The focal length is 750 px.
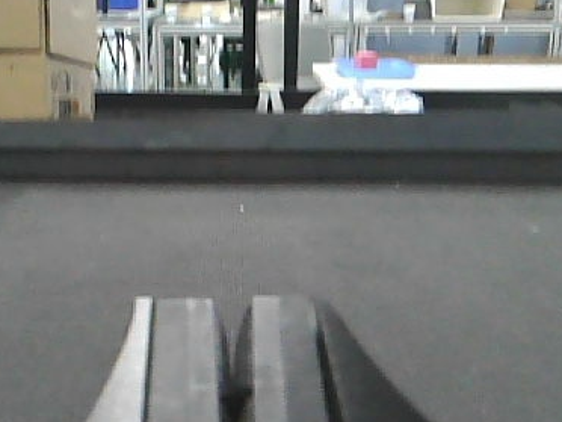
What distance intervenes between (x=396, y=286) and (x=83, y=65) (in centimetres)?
64.4

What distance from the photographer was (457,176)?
0.973m

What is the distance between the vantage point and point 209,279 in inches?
25.77

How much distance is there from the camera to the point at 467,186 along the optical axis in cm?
95.7

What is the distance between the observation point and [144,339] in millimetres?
106

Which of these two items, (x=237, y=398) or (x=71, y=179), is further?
(x=71, y=179)

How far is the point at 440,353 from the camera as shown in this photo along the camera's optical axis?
0.543 meters

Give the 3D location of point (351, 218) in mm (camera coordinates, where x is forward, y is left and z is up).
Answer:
(823, -76, -8)

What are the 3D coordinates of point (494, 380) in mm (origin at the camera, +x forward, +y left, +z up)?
(510, -138, -109)

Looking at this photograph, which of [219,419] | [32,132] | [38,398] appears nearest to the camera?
[219,419]

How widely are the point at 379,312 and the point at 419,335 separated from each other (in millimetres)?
44

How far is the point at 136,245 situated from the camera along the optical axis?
729 mm

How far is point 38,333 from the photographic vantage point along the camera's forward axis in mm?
554

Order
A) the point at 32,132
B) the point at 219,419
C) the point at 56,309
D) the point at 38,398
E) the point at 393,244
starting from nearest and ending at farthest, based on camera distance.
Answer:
the point at 219,419
the point at 38,398
the point at 56,309
the point at 393,244
the point at 32,132

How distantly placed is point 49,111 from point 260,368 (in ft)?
3.160

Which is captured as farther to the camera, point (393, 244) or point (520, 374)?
point (393, 244)

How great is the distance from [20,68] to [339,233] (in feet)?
1.586

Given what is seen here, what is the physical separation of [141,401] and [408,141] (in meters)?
0.904

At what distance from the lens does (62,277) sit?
2.146 feet

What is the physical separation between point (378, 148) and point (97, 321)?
0.498 metres

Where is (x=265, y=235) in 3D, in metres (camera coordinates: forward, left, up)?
(0.766, 0.017, -0.025)

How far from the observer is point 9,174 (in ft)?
3.054

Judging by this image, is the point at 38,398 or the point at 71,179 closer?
the point at 38,398
